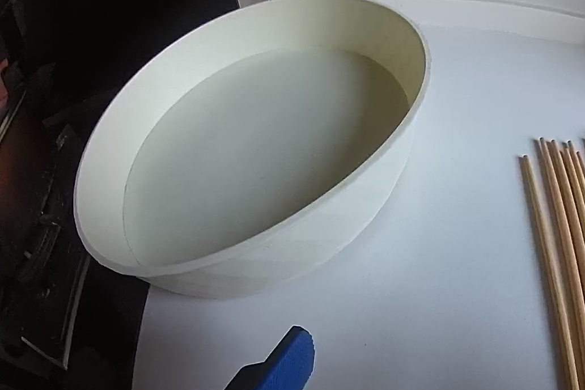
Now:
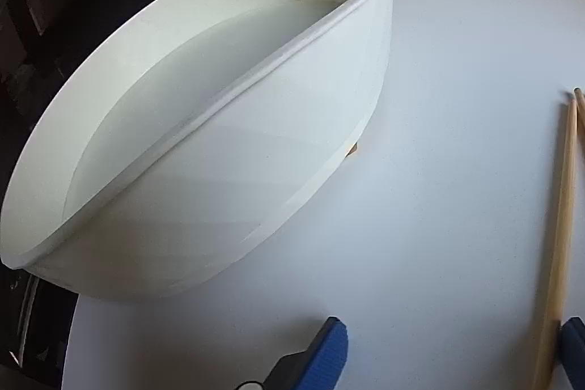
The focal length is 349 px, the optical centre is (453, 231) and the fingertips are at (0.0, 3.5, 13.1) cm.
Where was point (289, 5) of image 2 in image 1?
[312, 51]
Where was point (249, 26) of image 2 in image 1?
[279, 69]
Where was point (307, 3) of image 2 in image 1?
[328, 51]
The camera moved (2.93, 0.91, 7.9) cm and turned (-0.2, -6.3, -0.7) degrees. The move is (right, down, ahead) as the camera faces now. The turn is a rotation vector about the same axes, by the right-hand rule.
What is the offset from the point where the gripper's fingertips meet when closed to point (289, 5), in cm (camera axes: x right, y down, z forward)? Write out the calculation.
Match in image 1: (312, 51)
Lens distortion: too large to triangulate
Estimated depth ≈ 21.3 cm
Right of the camera ≈ -13.1 cm
Down from the camera ≈ -18.1 cm
Offset = (right, down, depth) - fingertips = (-13.1, -18.1, 21.3) - (0.0, 3.5, 13.1) = (-13.1, -21.6, 8.2) cm
Between the fingers? no
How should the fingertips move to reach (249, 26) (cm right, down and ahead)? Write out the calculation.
Match in image 1: (279, 69)
Lens distortion: too large to triangulate
Estimated depth ≈ 20.1 cm
Right of the camera ≈ -15.8 cm
Down from the camera ≈ -15.9 cm
Offset = (right, down, depth) - fingertips = (-15.8, -15.9, 20.1) - (0.0, 3.5, 13.1) = (-15.8, -19.4, 7.0) cm
Between the fingers? no
